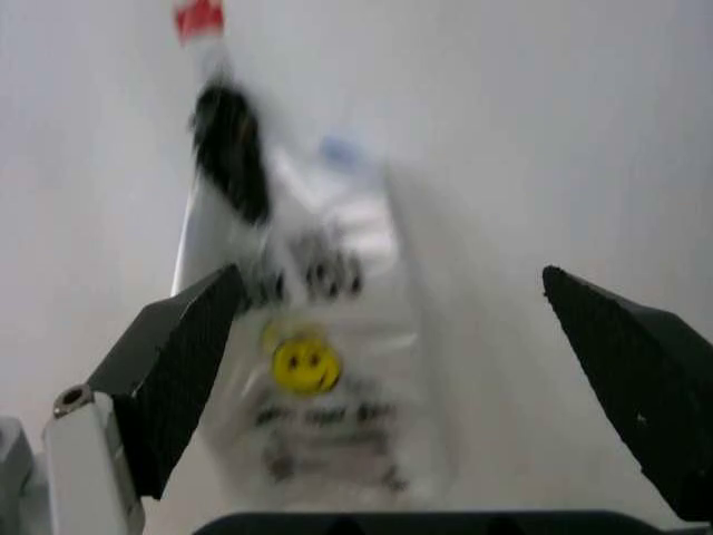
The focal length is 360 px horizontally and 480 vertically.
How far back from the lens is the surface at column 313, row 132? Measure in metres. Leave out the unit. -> 0.410
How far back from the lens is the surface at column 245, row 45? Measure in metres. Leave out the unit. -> 0.397
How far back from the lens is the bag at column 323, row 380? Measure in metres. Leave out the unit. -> 0.447
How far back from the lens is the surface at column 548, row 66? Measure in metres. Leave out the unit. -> 0.352
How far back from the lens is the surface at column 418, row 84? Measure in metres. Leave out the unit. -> 0.377
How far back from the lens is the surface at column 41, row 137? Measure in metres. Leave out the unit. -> 0.475
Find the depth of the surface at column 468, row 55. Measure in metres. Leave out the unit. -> 0.362
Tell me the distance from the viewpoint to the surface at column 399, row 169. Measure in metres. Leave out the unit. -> 0.404
